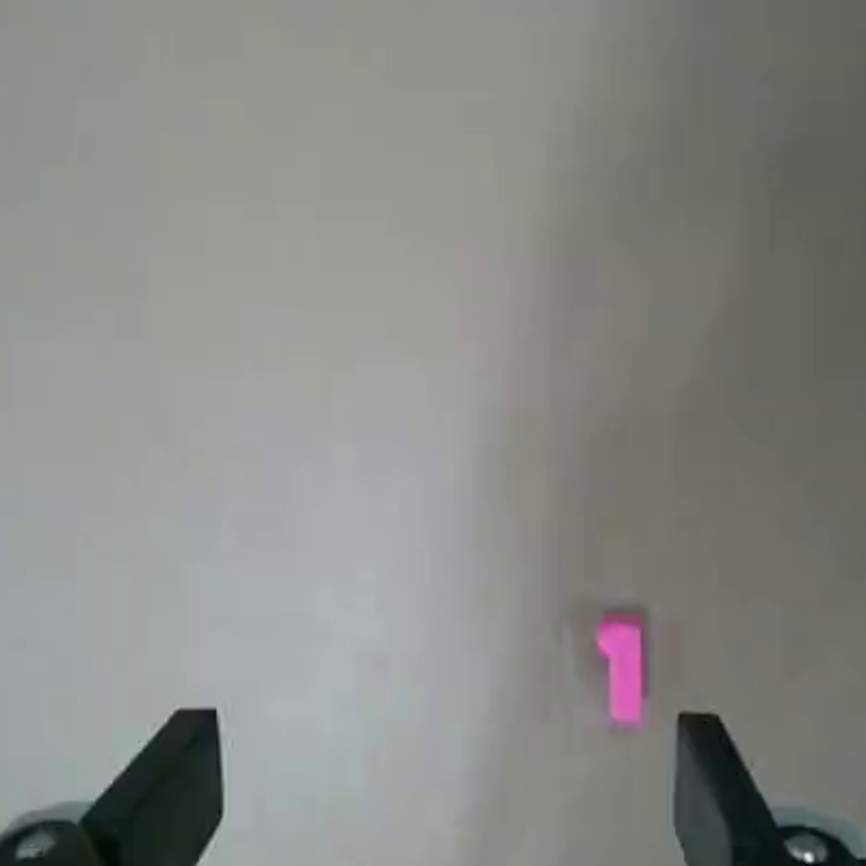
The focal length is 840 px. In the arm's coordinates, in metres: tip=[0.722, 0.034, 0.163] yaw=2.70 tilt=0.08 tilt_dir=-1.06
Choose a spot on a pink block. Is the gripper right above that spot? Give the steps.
Pink block: pixel (620, 628)
Going straight down, the gripper lands at: (511, 556)
Gap right in the picture ~ 0.041 m
Gap up in the picture ~ -0.025 m
Picture right, in the arm's axes = (cos(yaw), sin(yaw)) = (cos(2.70), sin(2.70)) = (-0.904, 0.427)
Picture up, in the arm's axes = (-sin(yaw), cos(yaw)) = (-0.427, -0.904)
Move = gap right * picture right + gap up * picture up = 0.041 * (-0.904, 0.427) + (-0.025) * (-0.427, -0.904) = (-0.026, 0.040) m
Goal = tip + move = (0.722, 0.034) + (-0.026, 0.040) = (0.696, 0.074) m
Distance to move = sqrt((-0.026)**2 + 0.040**2) = 0.048 m
Lined up (within 0.02 m)? 0.048 >= 0.02, so no
